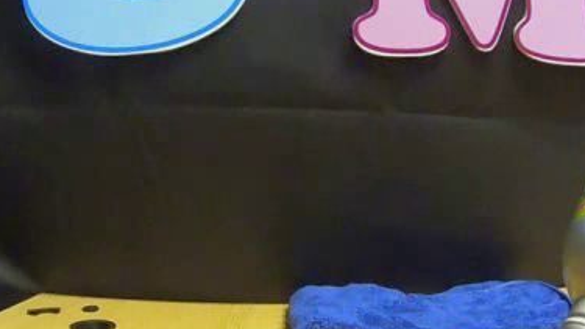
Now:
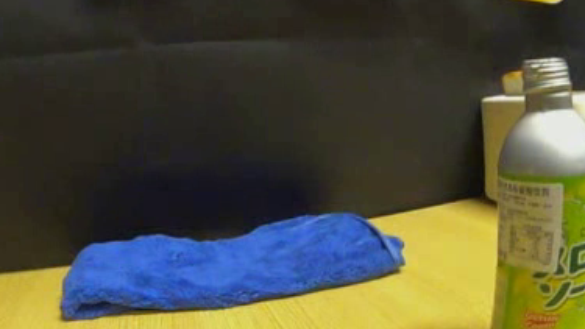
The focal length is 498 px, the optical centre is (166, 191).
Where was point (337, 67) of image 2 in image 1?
[544, 148]
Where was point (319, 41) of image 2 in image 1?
[532, 122]
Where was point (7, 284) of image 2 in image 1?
[221, 312]
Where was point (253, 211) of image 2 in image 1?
[455, 272]
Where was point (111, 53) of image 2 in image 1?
[362, 114]
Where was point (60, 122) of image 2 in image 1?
[307, 170]
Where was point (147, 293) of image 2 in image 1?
out of view
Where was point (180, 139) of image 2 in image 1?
[408, 199]
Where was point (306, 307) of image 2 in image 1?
out of view
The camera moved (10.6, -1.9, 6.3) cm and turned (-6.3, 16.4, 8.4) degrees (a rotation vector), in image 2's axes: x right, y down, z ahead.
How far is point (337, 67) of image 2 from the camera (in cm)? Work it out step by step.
Same point in image 1: (544, 148)
Lens distortion: too large to triangulate
Depth by eye ≈ 54.7 cm
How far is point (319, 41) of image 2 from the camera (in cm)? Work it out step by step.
Same point in image 1: (532, 122)
Lens distortion: too large to triangulate
Depth by eye ≈ 53.2 cm
